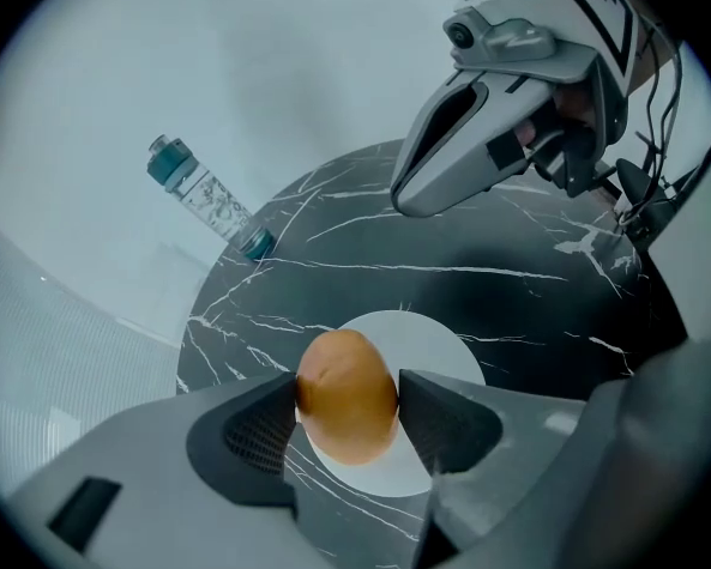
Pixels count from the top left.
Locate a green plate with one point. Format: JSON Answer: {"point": null}
does the white plate sit further than 20 cm away from the lens
Format: JSON Answer: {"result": false}
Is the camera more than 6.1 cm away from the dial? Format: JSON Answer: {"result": null}
Depth of pixel (440, 412) from the viewer, in centimetres? Format: JSON Answer: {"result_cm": 5.4}
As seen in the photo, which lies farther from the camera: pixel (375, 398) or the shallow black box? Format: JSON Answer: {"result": null}
Can you see the food? Format: JSON Answer: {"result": true}
Is pixel (253, 367) less than 10 cm from the camera? Format: JSON Answer: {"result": false}
